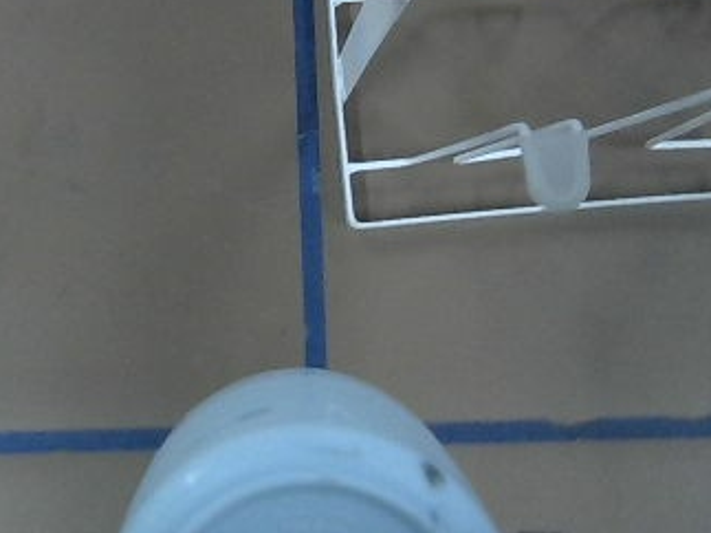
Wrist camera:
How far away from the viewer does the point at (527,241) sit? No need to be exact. 481 millimeters
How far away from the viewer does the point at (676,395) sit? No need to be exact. 486 millimeters
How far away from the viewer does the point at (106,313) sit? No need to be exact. 459 millimeters
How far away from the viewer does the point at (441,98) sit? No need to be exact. 480 millimeters
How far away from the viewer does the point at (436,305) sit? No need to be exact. 475 millimeters
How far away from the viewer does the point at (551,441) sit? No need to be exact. 478 millimeters
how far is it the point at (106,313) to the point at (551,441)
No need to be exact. 209 millimeters
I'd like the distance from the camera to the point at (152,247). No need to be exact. 462 millimeters
